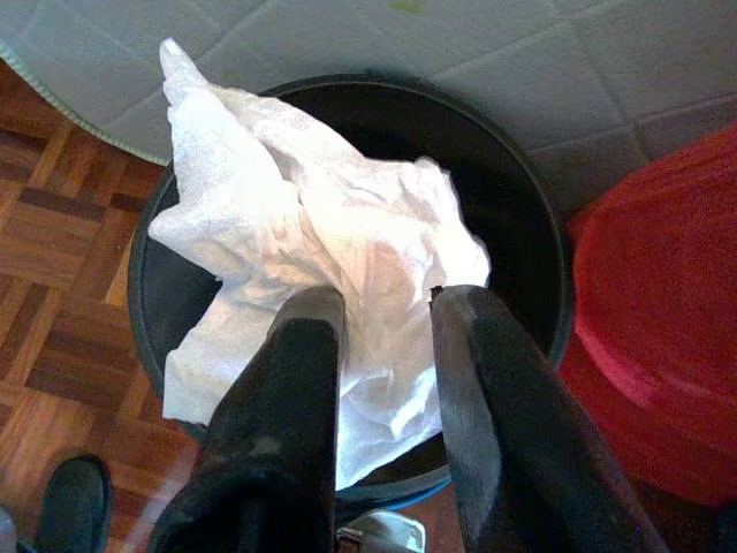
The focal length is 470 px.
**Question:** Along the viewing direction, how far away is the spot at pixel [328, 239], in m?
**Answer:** Approximately 0.110 m

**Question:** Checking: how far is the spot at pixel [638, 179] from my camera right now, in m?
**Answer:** Approximately 0.268 m

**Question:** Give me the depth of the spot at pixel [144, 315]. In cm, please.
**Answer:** Approximately 29.1 cm

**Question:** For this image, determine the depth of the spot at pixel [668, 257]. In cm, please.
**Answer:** Approximately 22.8 cm

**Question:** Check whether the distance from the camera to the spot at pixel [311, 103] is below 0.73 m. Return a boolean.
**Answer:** True

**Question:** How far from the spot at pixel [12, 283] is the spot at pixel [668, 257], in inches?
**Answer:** Approximately 28.8 in

